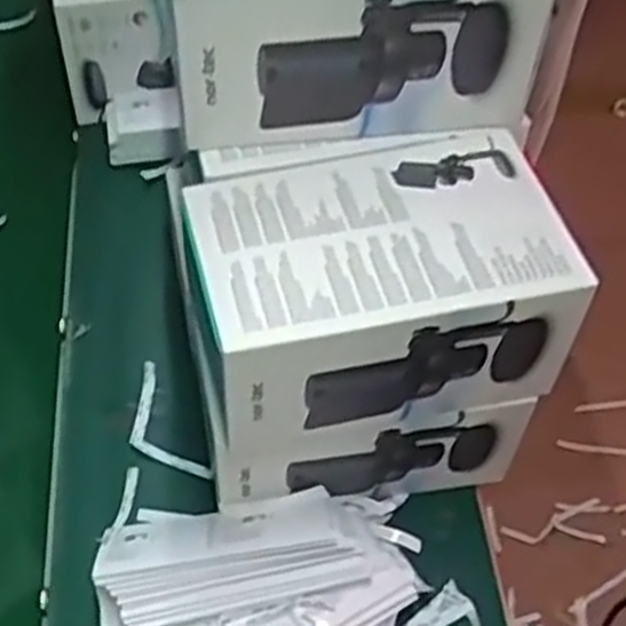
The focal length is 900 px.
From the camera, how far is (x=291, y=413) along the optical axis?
598 mm

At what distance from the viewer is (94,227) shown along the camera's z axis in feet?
3.07

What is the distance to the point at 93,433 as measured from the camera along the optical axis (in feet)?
2.50

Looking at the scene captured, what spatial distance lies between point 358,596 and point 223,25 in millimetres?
394

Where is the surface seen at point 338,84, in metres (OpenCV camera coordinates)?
(0.013, -0.147, 0.628)

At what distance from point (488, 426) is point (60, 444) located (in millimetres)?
354

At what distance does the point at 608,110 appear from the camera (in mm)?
2350

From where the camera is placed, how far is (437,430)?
66.5cm

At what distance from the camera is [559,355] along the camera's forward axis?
0.62m

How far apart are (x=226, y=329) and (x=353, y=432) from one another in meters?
0.14

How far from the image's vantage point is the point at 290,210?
60.6 cm

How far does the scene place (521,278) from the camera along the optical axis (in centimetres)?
57.7

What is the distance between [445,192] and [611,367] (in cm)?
125.0

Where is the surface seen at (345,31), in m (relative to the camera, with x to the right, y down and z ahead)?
(0.016, -0.171, 0.598)

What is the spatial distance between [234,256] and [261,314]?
0.156ft

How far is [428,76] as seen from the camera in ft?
2.07

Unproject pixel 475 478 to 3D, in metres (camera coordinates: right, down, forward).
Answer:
(0.127, 0.135, 0.728)
